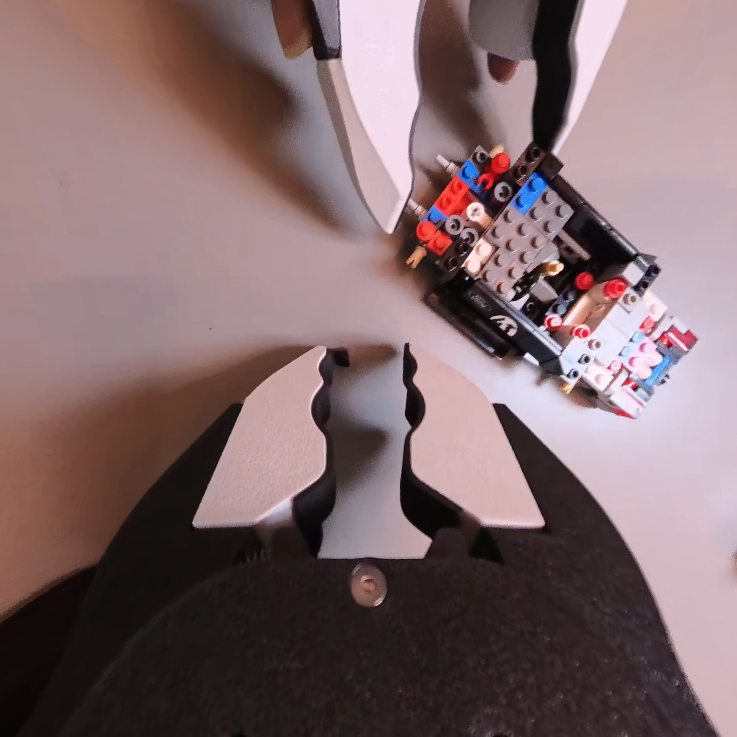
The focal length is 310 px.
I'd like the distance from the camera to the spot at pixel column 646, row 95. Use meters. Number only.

0.151

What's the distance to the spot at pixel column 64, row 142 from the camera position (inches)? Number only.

5.0

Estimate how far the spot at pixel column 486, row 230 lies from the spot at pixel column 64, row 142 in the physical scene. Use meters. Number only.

0.177

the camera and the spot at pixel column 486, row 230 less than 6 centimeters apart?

no

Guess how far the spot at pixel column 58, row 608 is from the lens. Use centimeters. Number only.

13.3

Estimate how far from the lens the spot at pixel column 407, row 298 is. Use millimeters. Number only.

149

